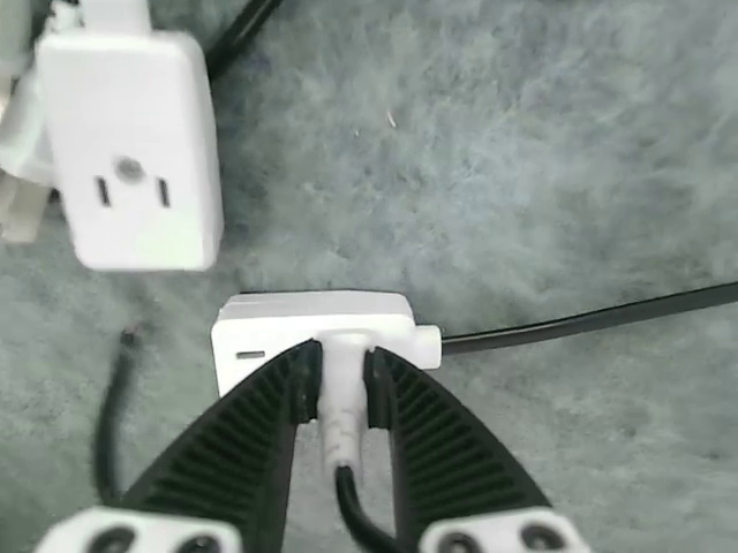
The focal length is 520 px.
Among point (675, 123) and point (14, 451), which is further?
point (14, 451)

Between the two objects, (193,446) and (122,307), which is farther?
(122,307)

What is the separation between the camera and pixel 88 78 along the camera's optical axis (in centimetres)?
9.6

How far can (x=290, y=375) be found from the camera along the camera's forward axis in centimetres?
11.4

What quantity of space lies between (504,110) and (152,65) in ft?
0.248

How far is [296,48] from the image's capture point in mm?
118

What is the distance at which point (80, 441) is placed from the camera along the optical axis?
157mm

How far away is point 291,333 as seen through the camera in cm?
12.9

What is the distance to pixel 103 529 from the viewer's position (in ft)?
0.236

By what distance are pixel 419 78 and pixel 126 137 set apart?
0.210 feet

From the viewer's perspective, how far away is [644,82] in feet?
0.395

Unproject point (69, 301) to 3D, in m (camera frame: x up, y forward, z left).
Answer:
(-0.006, 0.140, 0.084)

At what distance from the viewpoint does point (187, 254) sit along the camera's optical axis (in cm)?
11.4

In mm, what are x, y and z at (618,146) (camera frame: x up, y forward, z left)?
(31, 126, -57)

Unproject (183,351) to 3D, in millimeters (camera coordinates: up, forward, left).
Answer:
(-21, 146, 55)

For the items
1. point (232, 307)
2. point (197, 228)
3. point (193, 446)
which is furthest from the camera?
point (232, 307)

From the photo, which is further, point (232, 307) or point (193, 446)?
point (232, 307)

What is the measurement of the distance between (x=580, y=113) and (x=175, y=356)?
123 mm

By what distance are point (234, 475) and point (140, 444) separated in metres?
0.088

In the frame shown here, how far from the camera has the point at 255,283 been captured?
0.138 m

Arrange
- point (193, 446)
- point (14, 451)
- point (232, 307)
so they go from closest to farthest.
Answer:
point (193, 446)
point (232, 307)
point (14, 451)

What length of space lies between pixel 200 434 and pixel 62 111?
0.066 meters
